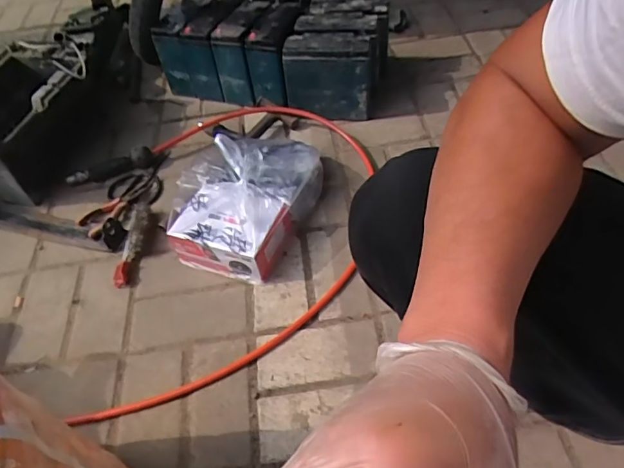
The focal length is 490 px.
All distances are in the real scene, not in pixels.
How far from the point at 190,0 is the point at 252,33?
0.230 meters

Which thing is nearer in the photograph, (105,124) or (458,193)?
(458,193)

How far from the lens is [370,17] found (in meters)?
1.008

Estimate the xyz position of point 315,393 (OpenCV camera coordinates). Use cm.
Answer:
(0.5, 22.5, 68.9)

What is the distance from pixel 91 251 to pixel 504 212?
31.34 inches

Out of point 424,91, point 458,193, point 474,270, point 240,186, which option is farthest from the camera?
point 424,91

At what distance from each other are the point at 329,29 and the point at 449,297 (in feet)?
2.816

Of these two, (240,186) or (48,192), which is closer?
(240,186)

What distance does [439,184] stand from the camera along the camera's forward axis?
30.7cm

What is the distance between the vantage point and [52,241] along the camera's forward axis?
2.978 ft

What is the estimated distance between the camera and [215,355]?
74.0cm

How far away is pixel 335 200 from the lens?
931mm

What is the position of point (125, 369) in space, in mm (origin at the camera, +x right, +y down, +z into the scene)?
(-281, 204, 733)

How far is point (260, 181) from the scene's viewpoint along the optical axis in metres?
0.809

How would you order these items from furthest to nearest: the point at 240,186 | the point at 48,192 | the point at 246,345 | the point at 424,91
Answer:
the point at 424,91 → the point at 48,192 → the point at 240,186 → the point at 246,345

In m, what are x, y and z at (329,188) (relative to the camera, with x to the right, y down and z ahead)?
(0.035, -0.089, 0.960)

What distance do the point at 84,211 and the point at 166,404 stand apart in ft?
1.452

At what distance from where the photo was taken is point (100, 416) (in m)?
0.680

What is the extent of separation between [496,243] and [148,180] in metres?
0.849

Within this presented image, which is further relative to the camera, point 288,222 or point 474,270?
point 288,222

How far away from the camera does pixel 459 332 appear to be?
22.3 cm

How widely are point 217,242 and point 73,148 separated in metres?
0.416

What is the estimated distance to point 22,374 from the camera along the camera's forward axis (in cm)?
74.3
